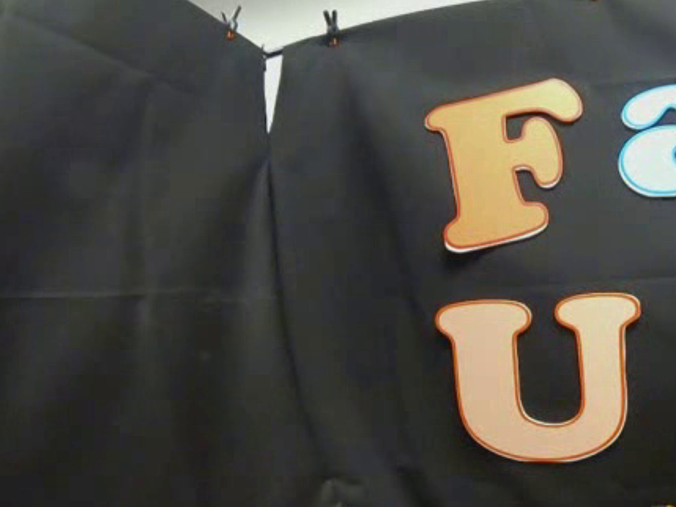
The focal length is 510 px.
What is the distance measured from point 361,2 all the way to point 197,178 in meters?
0.752

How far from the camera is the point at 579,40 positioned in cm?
80.8

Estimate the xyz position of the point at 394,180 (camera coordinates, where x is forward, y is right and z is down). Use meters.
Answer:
(0.932, 0.101, -0.155)

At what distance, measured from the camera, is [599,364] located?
69.7cm

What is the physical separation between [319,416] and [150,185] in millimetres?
546

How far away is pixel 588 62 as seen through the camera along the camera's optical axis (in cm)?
79.1

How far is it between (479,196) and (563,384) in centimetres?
39.5

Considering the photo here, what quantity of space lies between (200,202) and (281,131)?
297 mm

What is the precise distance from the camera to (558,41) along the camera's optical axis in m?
0.829

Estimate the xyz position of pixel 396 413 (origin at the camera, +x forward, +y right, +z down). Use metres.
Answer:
(0.898, 0.097, 0.338)

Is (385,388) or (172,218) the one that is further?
(385,388)

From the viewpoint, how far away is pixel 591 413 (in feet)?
2.276

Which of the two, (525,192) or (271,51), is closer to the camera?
(525,192)

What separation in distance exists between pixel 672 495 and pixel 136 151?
1.055 metres

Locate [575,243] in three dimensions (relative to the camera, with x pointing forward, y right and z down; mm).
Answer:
(747, 381, -23)

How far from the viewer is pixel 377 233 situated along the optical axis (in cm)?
94.8

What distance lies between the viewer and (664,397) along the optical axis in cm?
62.7

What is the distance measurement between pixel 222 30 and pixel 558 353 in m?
0.960

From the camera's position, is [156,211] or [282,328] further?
[282,328]

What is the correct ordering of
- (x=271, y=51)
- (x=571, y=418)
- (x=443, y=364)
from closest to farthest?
(x=571, y=418) < (x=443, y=364) < (x=271, y=51)

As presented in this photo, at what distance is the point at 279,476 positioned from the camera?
0.801 m

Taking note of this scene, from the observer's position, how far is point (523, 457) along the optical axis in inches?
29.46

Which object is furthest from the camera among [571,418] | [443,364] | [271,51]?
[271,51]
